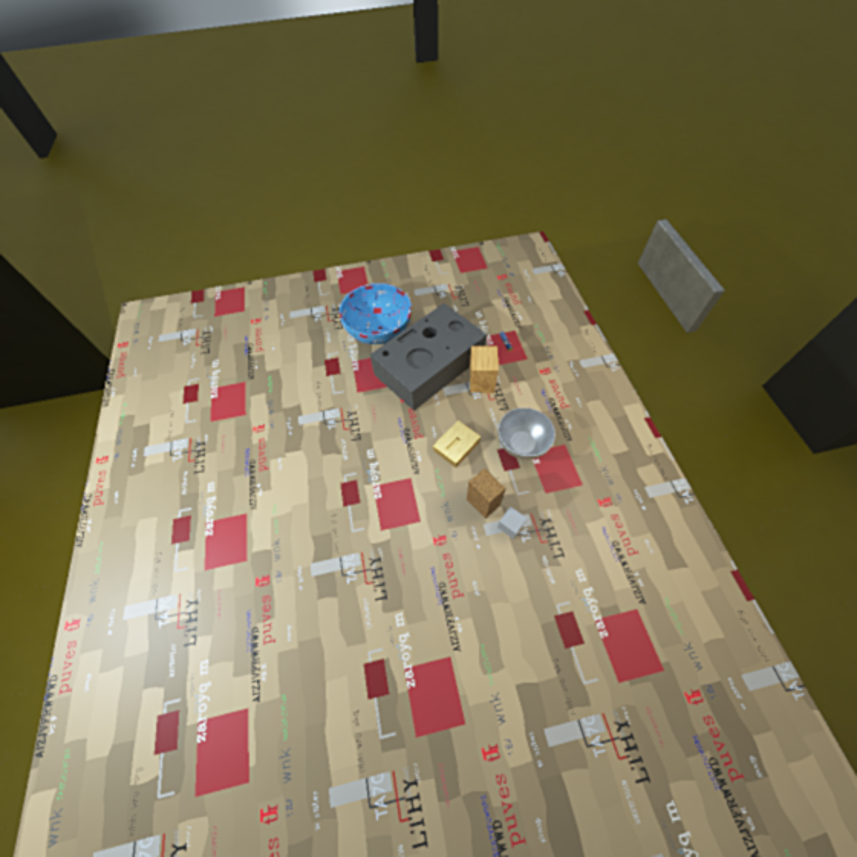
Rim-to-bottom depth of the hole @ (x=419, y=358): 0.8 cm
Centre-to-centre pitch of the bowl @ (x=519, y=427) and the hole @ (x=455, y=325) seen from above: 24.1 cm
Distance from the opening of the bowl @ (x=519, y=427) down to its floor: 3.8 cm
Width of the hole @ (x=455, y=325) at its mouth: 2.7 cm
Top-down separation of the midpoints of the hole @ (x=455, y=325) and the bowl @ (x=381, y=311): 16.0 cm
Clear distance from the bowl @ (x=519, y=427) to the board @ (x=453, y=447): 2.9 cm
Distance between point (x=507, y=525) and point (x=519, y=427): 18.5 cm
